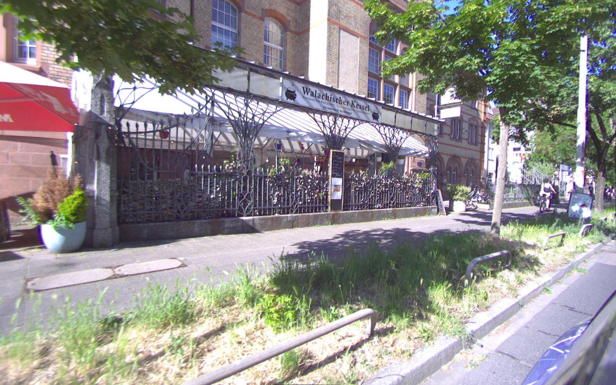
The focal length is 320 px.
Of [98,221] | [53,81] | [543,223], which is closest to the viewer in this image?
[53,81]

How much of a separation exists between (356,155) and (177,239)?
429 inches

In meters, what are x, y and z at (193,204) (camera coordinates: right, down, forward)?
(-2.24, 0.31, 6.49)

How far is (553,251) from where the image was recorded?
6.26 meters

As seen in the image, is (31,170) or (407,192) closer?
(31,170)

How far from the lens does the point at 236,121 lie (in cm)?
706

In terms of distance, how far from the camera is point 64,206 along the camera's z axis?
4.58m

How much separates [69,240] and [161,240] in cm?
138

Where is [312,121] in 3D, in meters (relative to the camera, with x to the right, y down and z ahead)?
(0.27, -1.97, 9.72)

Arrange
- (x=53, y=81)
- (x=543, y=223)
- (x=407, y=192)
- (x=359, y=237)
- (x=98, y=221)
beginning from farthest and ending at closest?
1. (x=407, y=192)
2. (x=543, y=223)
3. (x=359, y=237)
4. (x=98, y=221)
5. (x=53, y=81)

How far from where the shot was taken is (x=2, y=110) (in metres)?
6.70

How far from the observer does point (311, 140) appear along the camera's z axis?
8.53 meters

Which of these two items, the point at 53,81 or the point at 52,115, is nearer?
the point at 53,81

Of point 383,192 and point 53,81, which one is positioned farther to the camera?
point 383,192

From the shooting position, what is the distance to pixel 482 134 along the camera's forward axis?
2998cm

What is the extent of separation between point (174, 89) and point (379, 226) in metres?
6.85

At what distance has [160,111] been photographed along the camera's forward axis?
611 cm

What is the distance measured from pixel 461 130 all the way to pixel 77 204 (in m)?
28.9

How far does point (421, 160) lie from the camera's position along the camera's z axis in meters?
19.3

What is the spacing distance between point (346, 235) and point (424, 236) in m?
1.89

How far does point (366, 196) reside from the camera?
9.99 metres

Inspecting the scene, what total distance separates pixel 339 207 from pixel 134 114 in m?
5.54

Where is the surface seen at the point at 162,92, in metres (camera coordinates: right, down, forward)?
(-1.29, -0.85, 2.91)
